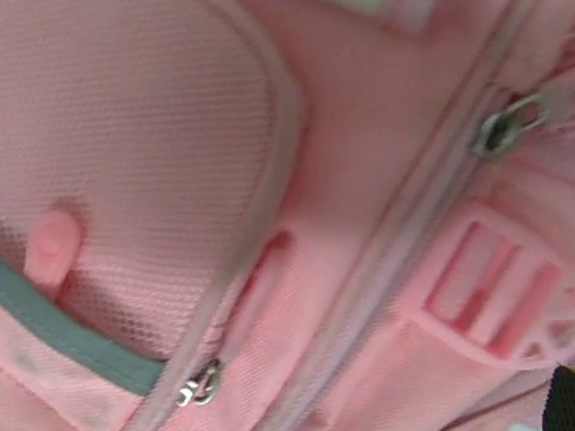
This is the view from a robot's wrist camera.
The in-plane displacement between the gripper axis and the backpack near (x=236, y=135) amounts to 0.1 cm left and 1.8 cm up.
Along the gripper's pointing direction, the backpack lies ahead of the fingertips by 6.6 cm.
